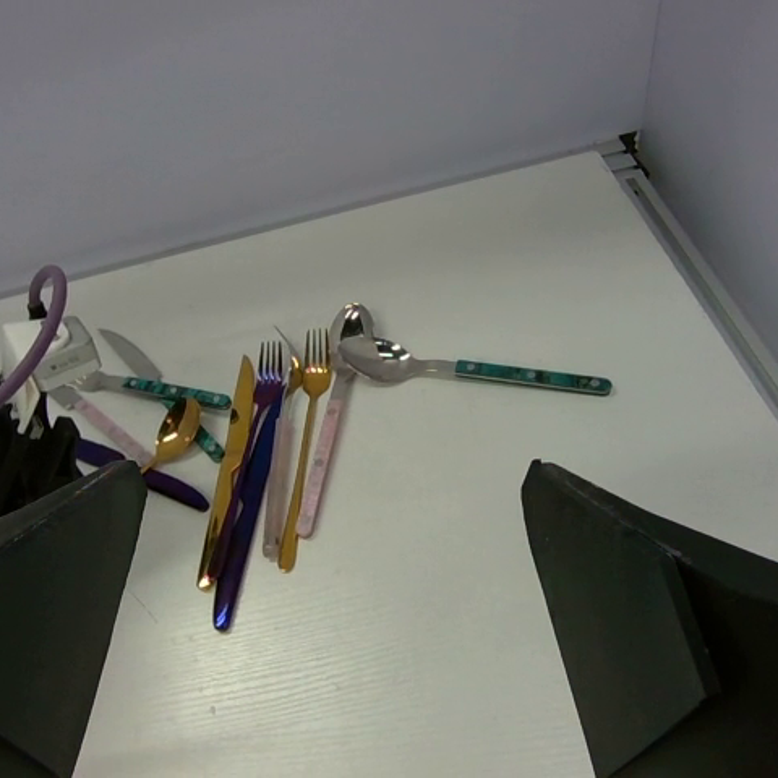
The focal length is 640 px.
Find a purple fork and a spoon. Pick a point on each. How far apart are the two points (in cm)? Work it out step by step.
Purple fork: at (271, 357), depth: about 56.5 cm
Spoon: at (177, 430), depth: about 52.0 cm
Gap across the image: about 9.5 cm
Depth gap = 56.5 - 52.0 = 4.5 cm
Total distance = sqrt(gap across the image^2 + depth gap^2) = sqrt(9.5^2 + 4.5^2) = 10.5 cm
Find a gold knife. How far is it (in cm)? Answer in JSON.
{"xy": [242, 412], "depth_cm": 53.2}
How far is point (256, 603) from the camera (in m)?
0.431
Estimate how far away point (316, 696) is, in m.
0.385
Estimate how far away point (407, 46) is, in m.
0.575
